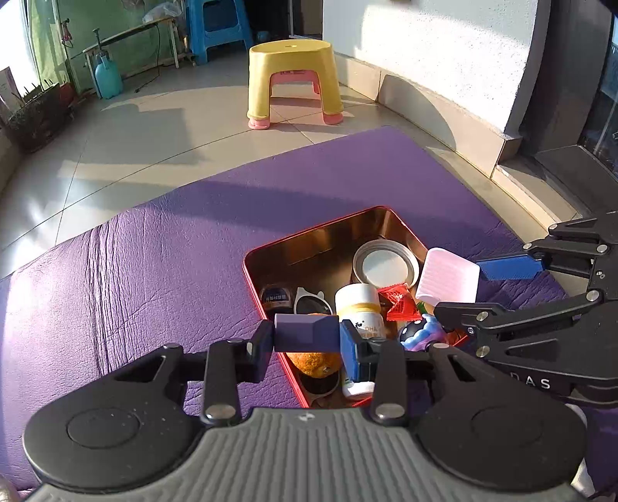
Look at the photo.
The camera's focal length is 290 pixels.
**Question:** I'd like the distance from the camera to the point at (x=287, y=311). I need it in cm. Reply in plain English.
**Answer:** From the viewpoint of this photo, the point at (x=287, y=311) is 29.3cm away.

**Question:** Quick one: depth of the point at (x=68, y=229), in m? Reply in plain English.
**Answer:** In camera coordinates, the point at (x=68, y=229) has a depth of 0.462m.

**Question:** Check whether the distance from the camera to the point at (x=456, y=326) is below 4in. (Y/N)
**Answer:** N

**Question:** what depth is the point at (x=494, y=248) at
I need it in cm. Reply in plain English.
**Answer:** Seen from the camera, the point at (x=494, y=248) lies at a depth of 36.7cm.

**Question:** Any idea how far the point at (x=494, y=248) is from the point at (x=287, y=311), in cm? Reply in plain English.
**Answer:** The distance separating the point at (x=494, y=248) and the point at (x=287, y=311) is roughly 32.0cm.

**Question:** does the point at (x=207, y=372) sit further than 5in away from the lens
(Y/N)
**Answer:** N

